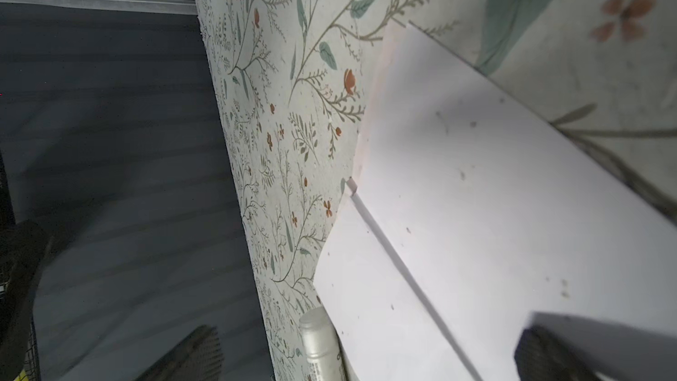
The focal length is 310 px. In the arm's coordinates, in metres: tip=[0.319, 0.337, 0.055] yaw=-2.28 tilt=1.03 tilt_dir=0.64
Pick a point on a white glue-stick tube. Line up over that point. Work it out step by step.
White glue-stick tube: at (317, 329)
Where the gripper would land: (462, 293)
Offset right in the picture ≈ -0.123 m
Offset up in the picture ≈ -0.103 m
Picture right, in the arm's axes = (cos(yaw), sin(yaw)) = (cos(-2.28), sin(-2.28)) = (-0.651, -0.759)
Picture up, in the arm's axes = (-sin(yaw), cos(yaw)) = (0.759, -0.651)
Move = offset right × picture right + offset up × picture up = -0.123 × (-0.651, -0.759) + (-0.103) × (0.759, -0.651) = (0.002, 0.160) m
New position = tip + move = (0.319, 0.337) + (0.002, 0.160) = (0.321, 0.497) m
Distance to move = √(0.002² + 0.160²) = 0.160 m
Already lined up (within 0.02 m)? 0.160 ≥ 0.02, so no
